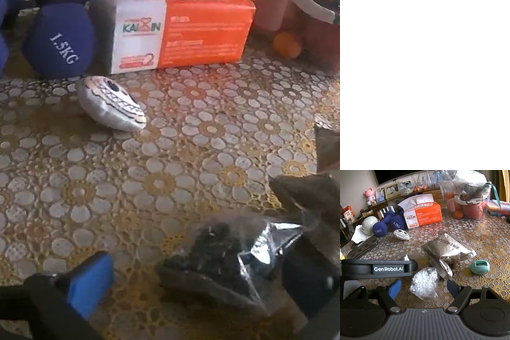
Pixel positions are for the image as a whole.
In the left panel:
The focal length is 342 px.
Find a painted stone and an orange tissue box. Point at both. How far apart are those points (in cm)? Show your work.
Painted stone: pixel (112, 103), depth ≈ 19.4 cm
Orange tissue box: pixel (181, 21), depth ≈ 24.9 cm
Gap across the image ≈ 8.8 cm
Depth gap = 24.9 - 19.4 = 5.5 cm
Total distance = sqrt(gap across the image^2 + depth gap^2) = sqrt(8.8^2 + 5.5^2) = 10.4 cm
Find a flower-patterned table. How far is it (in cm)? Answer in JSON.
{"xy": [71, 186], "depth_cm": 18.7}
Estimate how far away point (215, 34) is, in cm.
27.4
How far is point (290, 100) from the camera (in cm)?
29.5
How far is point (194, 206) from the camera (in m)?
0.20
